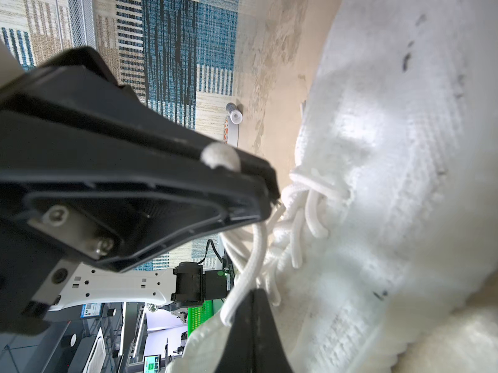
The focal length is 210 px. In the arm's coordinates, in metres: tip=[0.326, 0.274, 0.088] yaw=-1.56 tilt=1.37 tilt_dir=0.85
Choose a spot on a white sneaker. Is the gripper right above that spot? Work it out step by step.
White sneaker: pixel (423, 139)
Going straight down, the gripper lands at: (250, 303)
Error right in the picture ≈ 0.058 m
Error up in the picture ≈ 0.054 m
Picture right, in the arm's axes = (cos(yaw), sin(yaw)) = (cos(-1.56), sin(-1.56)) = (0.011, -1.000)
Picture up, in the arm's axes = (-sin(yaw), cos(yaw)) = (1.000, 0.011)
Move = error right · picture right + error up · picture up = 0.058 · (0.011, -1.000) + 0.054 · (1.000, 0.011) = (0.055, -0.057) m
Goal = tip + move = (0.326, 0.274) + (0.055, -0.057) = (0.381, 0.217) m
Distance to move = √(0.055² + (-0.057)²) = 0.079 m
Lined up (within 0.02 m)? 0.079 ≥ 0.02, so no
